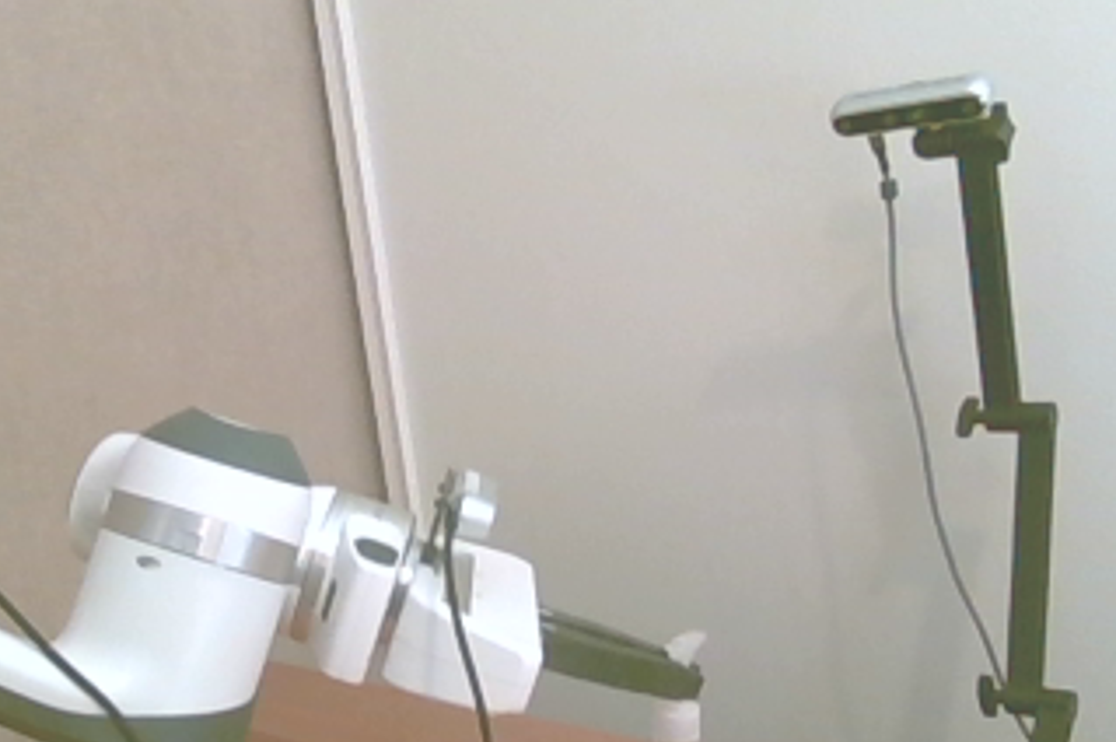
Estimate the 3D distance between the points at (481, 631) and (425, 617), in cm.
2.8
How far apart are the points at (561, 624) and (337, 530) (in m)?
0.136
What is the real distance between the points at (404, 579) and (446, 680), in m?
0.056
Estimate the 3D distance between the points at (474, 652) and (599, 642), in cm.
10.9
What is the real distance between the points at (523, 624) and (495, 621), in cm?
1.8
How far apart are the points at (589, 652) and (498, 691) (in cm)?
9.6
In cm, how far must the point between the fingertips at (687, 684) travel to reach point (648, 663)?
3.1
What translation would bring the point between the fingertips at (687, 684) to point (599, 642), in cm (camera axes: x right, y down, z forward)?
-5.1, -2.5, -1.9
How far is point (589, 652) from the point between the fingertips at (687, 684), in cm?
6.4
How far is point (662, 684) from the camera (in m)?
0.761
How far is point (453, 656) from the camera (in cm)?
66.9
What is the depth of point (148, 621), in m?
0.622
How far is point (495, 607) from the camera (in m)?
0.724
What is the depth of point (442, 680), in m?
0.672
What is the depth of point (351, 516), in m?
0.732
